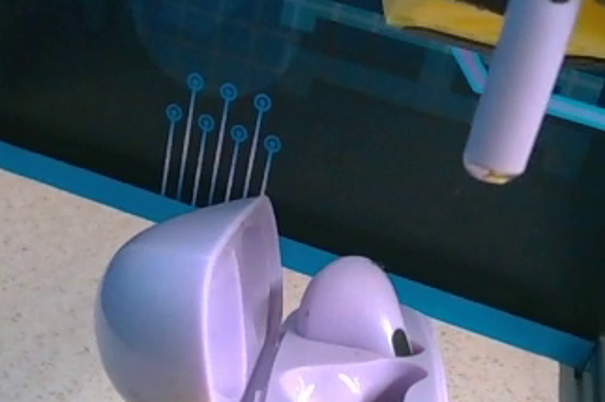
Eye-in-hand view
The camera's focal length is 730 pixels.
1. If the image were cropped to keep only x < width / 2, would the lid be cut out?
no
2. If this photo were cut into a left photo and a right photo, which one, right or left, would the lid mostly be missing from?
right
